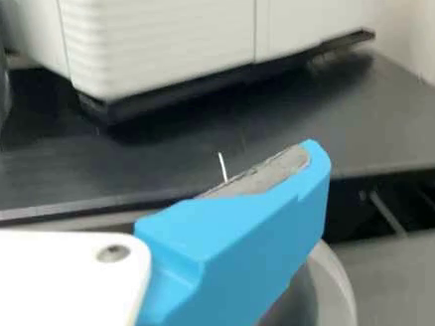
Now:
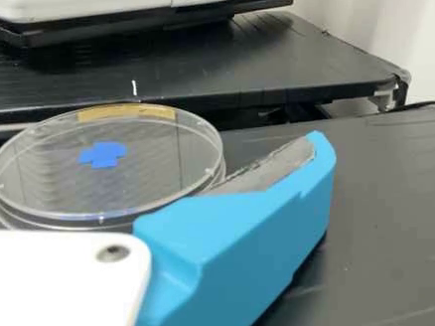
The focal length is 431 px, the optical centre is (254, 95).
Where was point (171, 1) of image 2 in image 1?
[254, 57]
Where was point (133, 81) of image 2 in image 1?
[220, 156]
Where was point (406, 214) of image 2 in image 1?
out of view
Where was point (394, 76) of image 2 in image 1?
out of view
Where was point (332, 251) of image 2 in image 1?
out of view
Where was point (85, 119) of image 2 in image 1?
hidden
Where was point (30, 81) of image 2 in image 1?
[114, 155]
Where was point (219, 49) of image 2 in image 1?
[304, 104]
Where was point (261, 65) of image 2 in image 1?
[356, 129]
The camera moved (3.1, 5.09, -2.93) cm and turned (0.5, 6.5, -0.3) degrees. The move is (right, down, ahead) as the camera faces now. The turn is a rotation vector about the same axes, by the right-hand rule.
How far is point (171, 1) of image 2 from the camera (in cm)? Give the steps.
Same point in image 1: (254, 57)
Lens distortion: small
Without the rotation = (254, 57) rotated by (-0.5, -6.5, 0.3) degrees = (205, 60)
Disparity in y = 60 − 1 = 59 px
Pixels from centre = 60 − 95 = -35 px
Depth = (focal length × move down − pixels from centre × move ahead) / disparity = (431 × 5.09 − (-35) × (-2.93)) / 59 = (2193.79 − 102.55) / 59 = 2091.24 / 59 = 35.4 cm
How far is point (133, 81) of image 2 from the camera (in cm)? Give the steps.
Same point in image 1: (220, 156)
Lens distortion: small
Without the rotation = (220, 156) rotated by (-0.5, -6.5, 0.3) degrees = (170, 161)
Disparity in y = 161 − 81 = 80 px
Pixels from centre = 161 − 95 = 66 px
Depth = (focal length × move down − pixels from centre × move ahead) / disparity = (431 × 5.09 − 66 × (-2.93)) / 80 = (2193.79 − (-193.38)) / 80 = 2387.17 / 80 = 29.8 cm
